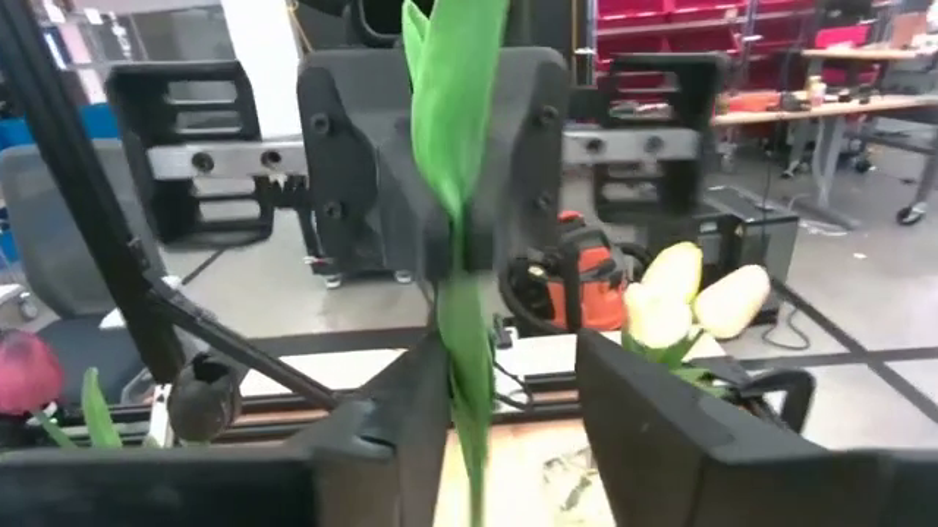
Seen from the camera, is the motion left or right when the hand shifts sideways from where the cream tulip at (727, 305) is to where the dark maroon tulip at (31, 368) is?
Left.
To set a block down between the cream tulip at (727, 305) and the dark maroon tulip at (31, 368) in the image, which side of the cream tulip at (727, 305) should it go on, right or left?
Left.
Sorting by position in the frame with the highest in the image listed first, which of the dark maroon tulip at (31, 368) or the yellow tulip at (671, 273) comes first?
The yellow tulip.
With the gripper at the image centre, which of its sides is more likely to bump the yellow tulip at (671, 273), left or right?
Right.
